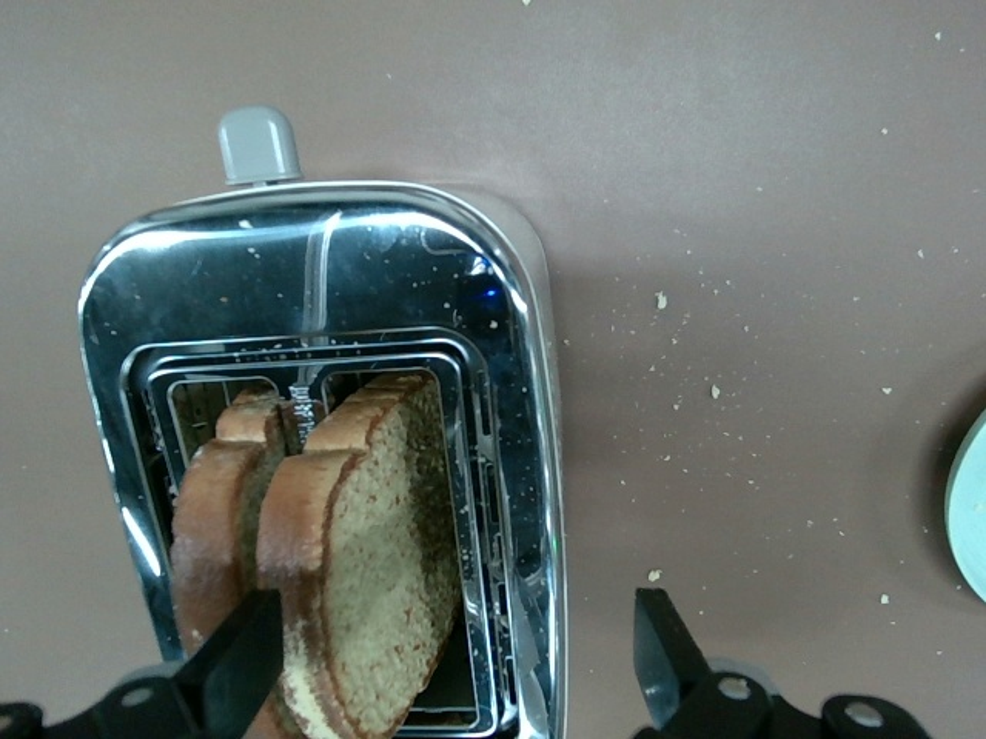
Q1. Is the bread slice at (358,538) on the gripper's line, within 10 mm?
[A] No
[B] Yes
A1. A

